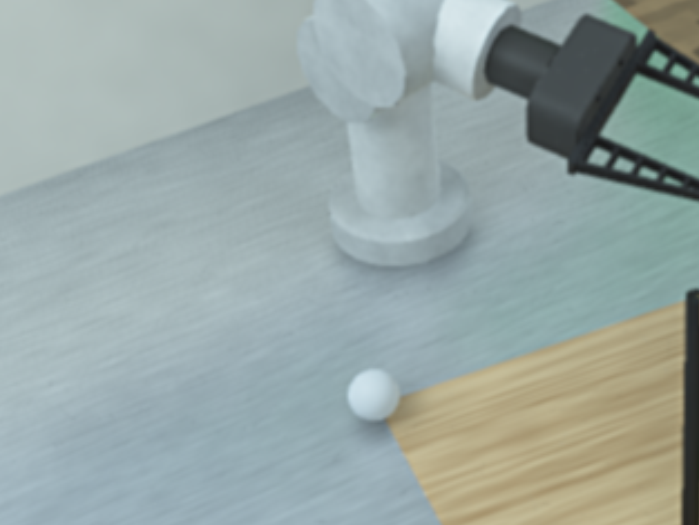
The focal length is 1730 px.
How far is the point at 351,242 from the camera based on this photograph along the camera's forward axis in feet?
4.97

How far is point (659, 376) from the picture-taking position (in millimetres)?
1375

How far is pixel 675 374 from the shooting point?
4.510ft

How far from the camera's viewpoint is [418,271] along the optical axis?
1.51m

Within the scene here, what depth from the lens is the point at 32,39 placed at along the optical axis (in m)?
1.58

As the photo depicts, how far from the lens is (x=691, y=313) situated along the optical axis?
41.97 inches

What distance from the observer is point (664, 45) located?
1.20m
